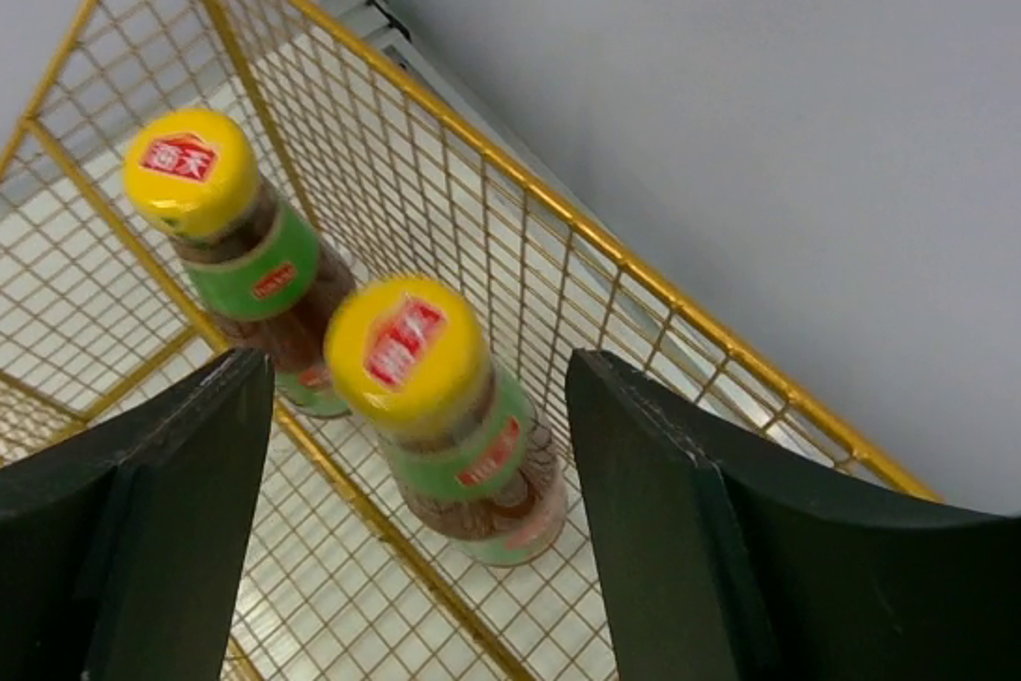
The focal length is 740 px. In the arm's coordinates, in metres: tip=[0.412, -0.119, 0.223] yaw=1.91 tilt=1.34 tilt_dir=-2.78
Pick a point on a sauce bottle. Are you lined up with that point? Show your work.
Sauce bottle: at (270, 283)
Going straight down, the gripper lands at: (416, 365)
Gap right in the picture ~ -0.051 m
Gap up in the picture ~ 0.045 m
Picture right, in the arm's axes = (cos(yaw), sin(yaw)) = (cos(1.91), sin(1.91)) = (-0.333, 0.943)
Picture up, in the arm's axes = (-sin(yaw), cos(yaw)) = (-0.943, -0.333)
Move = gap right * picture right + gap up * picture up = -0.051 * (-0.333, 0.943) + 0.045 * (-0.943, -0.333) = (-0.025, -0.063) m
New position = tip + move = (0.412, -0.119) + (-0.025, -0.063) = (0.387, -0.182) m
Distance to move = sqrt((-0.025)**2 + (-0.063)**2) = 0.068 m
Lined up (within 0.02 m)? 0.068 >= 0.02, so no
